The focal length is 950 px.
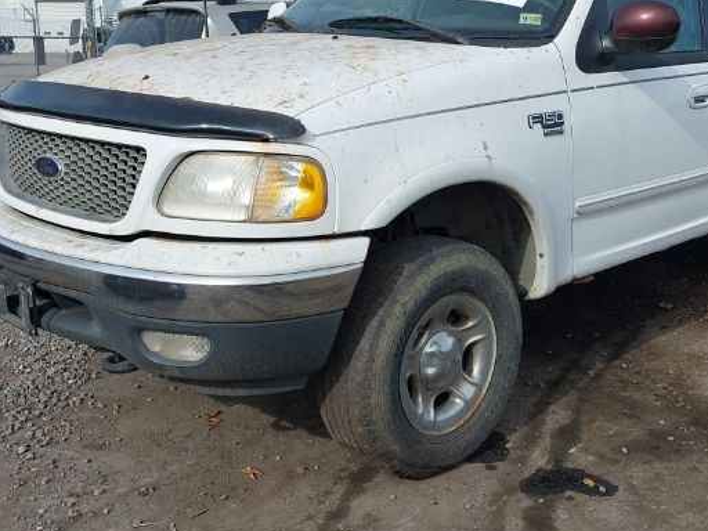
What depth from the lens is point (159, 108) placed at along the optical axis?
3.00 metres

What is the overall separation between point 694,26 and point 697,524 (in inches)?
93.3

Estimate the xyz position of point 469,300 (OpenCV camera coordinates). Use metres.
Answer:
(0.42, 0.13, 3.40)

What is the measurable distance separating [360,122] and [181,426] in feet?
5.32

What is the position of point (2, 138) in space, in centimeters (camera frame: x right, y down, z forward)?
(-133, -48, 373)

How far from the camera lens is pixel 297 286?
2.87 meters

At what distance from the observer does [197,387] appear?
3.08 metres

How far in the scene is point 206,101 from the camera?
3.01 metres

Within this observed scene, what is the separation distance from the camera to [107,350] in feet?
10.4

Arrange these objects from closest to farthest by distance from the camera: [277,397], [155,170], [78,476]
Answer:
[155,170], [78,476], [277,397]

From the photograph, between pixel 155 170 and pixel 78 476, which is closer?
pixel 155 170

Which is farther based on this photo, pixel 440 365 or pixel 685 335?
pixel 685 335

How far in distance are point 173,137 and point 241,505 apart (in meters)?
1.29

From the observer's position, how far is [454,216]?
3677 mm

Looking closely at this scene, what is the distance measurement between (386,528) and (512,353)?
839mm

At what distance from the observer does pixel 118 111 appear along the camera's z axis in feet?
10.1

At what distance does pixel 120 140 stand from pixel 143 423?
138 cm

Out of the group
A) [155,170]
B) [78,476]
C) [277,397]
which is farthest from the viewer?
[277,397]

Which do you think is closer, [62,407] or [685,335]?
[62,407]

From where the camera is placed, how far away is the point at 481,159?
10.7 ft

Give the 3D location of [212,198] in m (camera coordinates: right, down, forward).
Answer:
(-0.42, -0.20, 2.91)

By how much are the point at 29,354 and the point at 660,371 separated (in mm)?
2966

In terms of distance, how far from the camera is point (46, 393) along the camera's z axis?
421 cm
